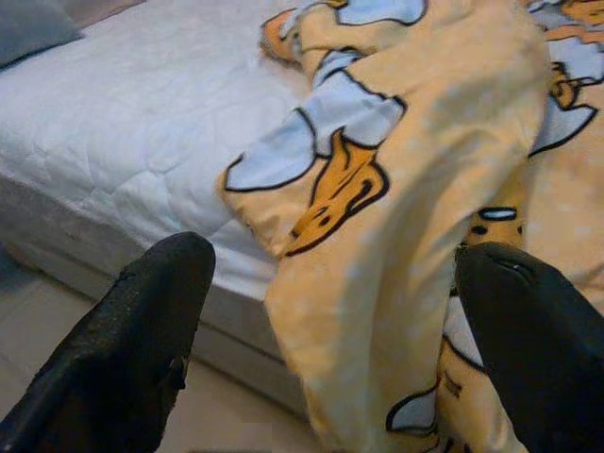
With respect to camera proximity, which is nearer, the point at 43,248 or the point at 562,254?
the point at 562,254

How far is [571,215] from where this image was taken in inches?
11.49

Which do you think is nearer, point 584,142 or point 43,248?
point 584,142

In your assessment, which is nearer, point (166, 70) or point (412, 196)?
point (412, 196)

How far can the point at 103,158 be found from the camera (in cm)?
57.0

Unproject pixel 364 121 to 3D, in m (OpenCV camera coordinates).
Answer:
(0.056, -0.103, 0.365)

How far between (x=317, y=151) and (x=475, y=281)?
0.314 m

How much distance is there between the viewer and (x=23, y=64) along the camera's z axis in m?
0.992

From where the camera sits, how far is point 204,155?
0.496m

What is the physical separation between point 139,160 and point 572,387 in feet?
1.854

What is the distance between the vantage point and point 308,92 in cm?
53.3

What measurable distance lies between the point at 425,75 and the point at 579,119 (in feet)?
0.497

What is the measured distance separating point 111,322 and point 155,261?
0.062 ft

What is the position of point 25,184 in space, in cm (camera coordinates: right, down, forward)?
(-47.6, -7.9, 65.5)

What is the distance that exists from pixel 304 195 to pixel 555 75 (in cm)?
30.6

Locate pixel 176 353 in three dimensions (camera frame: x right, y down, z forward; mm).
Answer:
(-26, 24, 76)

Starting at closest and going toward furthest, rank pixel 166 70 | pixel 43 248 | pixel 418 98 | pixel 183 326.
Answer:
pixel 183 326
pixel 418 98
pixel 166 70
pixel 43 248

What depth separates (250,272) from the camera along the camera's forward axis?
430 mm

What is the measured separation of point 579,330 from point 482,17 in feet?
1.599

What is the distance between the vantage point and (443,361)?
288mm

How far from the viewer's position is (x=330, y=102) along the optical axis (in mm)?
403

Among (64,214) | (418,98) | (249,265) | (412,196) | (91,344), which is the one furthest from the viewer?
(64,214)

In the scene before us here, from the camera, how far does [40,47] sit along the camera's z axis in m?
0.984
